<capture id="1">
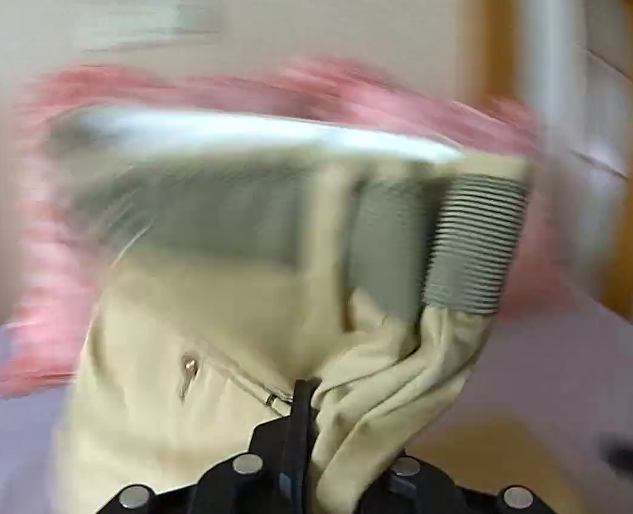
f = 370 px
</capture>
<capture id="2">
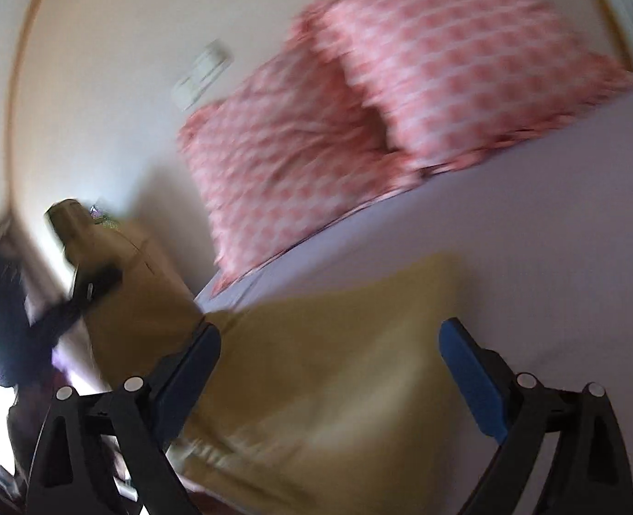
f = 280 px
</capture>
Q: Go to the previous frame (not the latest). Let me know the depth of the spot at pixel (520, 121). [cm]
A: Approximately 61.8 centimeters.
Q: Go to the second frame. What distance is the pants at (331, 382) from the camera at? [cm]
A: Approximately 19.9 centimeters.
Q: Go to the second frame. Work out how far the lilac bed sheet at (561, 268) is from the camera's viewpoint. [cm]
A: Approximately 13.4 centimeters.
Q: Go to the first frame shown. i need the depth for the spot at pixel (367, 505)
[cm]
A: Approximately 6.5 centimeters.
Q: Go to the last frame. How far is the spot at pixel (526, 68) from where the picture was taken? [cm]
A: Approximately 23.4 centimeters.
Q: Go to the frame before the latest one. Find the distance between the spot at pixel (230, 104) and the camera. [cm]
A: Approximately 47.8 centimeters.
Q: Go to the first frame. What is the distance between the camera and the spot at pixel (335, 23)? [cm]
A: Approximately 55.2 centimeters.
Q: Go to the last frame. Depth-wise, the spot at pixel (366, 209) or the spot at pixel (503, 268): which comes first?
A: The spot at pixel (503, 268).
